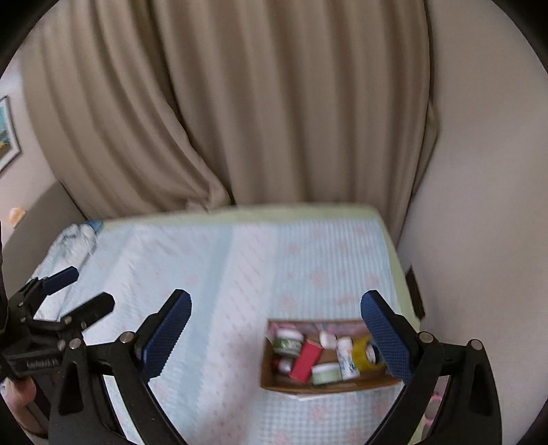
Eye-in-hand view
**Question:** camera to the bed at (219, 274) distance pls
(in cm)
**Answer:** 68.3

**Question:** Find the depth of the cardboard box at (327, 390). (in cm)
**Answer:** 32.7

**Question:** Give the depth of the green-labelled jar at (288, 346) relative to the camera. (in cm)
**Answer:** 43.5

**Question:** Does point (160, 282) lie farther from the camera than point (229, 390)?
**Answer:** yes

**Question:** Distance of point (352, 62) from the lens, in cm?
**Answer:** 47.9

